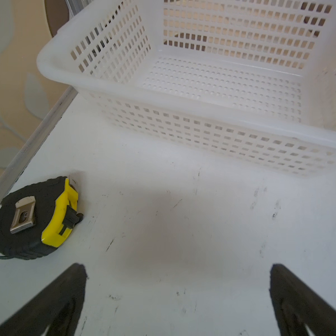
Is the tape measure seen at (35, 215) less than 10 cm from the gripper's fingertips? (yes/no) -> No
